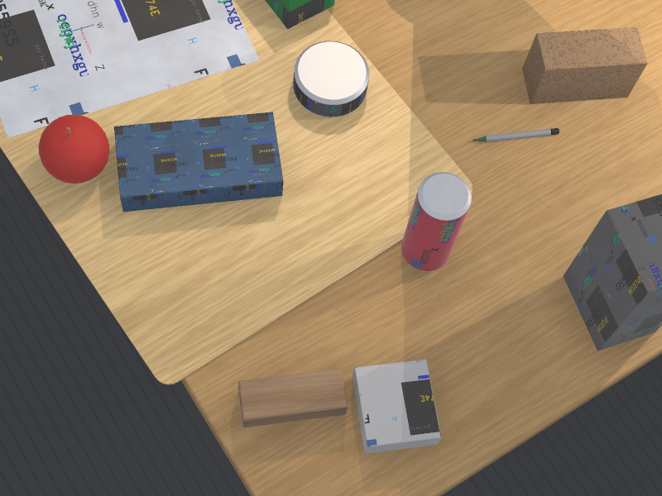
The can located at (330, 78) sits 126 cm from the camera.
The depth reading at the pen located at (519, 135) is 129 cm.
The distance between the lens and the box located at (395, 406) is 112 cm.
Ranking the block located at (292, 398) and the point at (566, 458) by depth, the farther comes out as the point at (566, 458).
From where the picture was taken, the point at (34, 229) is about 207 cm away.
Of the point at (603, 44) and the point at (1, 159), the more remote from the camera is the point at (1, 159).
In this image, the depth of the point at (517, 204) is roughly 126 cm.
